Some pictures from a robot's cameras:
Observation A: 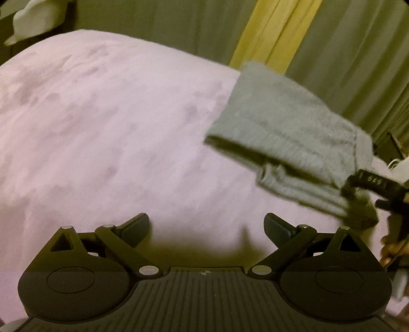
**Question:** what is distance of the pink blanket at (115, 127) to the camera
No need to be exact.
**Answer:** From the viewpoint of this photo, the pink blanket at (115, 127) is 23 cm away.

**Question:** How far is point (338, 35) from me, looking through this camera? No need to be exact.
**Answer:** Relative to the camera, point (338, 35) sits at a depth of 67 cm.

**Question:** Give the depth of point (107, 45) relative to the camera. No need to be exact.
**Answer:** Point (107, 45) is at a depth of 36 cm.

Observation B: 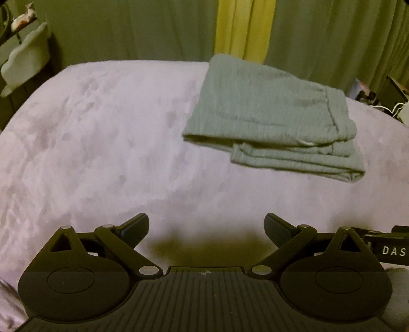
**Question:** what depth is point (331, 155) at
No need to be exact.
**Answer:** The image puts point (331, 155) at a depth of 31 cm.

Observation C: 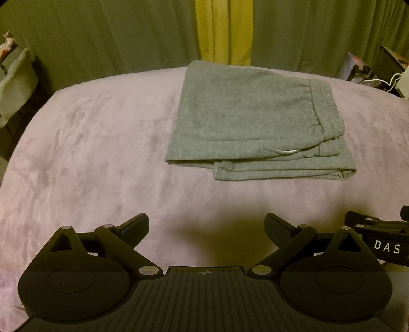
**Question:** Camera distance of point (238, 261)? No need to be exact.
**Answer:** The depth at point (238, 261) is 27 cm.

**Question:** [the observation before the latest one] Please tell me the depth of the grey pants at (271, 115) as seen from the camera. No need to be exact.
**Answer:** The z-distance from the camera to the grey pants at (271, 115) is 31 cm.

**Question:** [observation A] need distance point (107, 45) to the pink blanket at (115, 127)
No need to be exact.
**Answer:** The actual distance between point (107, 45) and the pink blanket at (115, 127) is close to 32 cm.

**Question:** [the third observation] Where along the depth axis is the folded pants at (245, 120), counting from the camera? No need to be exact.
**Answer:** The camera sees the folded pants at (245, 120) at a depth of 32 cm.

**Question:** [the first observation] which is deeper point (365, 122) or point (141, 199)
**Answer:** Between point (365, 122) and point (141, 199), the more distant from the lens is point (365, 122).

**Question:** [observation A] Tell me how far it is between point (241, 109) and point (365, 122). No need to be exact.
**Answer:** Point (241, 109) and point (365, 122) sit about 132 cm from each other.

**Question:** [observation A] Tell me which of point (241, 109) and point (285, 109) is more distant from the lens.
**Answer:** Out of point (241, 109) and point (285, 109), the one further from the camera is point (285, 109).

